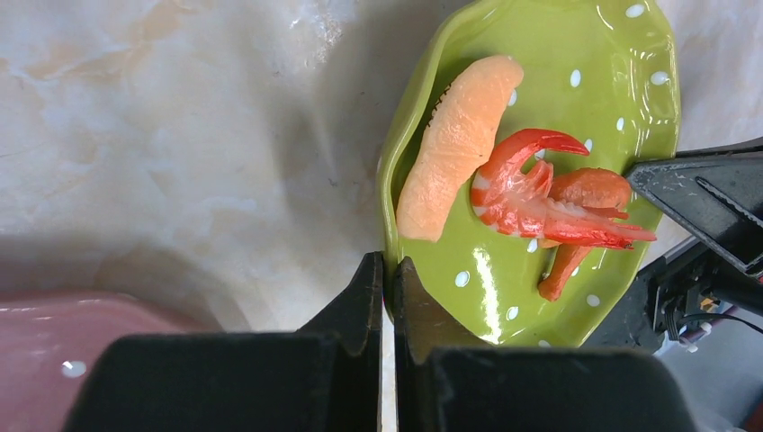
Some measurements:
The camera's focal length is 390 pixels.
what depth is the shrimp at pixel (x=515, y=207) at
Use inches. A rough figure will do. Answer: Roughly 6 inches.
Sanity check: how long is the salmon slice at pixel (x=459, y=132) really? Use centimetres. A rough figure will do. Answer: It measures roughly 7 centimetres.
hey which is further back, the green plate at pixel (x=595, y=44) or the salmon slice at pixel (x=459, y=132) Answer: The farther one is the green plate.
